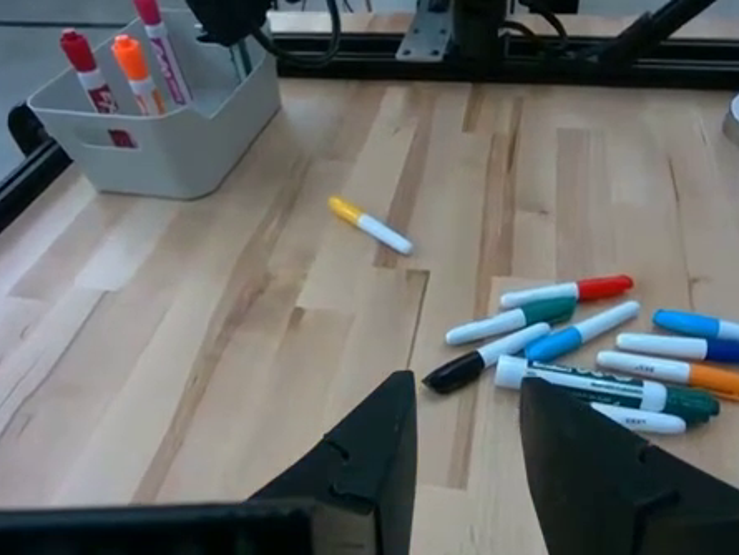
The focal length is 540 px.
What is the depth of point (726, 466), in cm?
27.9
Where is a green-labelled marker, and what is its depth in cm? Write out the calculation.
Position in the image: (550, 309)
Edge pixels: (448, 334), (576, 306)
Size in the image = √((576 - 448)² + (334 - 306)²) = 131 px
Physical size ≈ 8.5 cm
Distance = focal length · physical size / size in the image = 540 · 8.5 / 131 = 35.0 cm
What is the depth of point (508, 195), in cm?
43.7
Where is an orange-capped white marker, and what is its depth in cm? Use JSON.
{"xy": [731, 384], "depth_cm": 30.0}
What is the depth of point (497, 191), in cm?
44.1
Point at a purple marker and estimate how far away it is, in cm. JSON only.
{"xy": [175, 68], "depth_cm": 50.2}
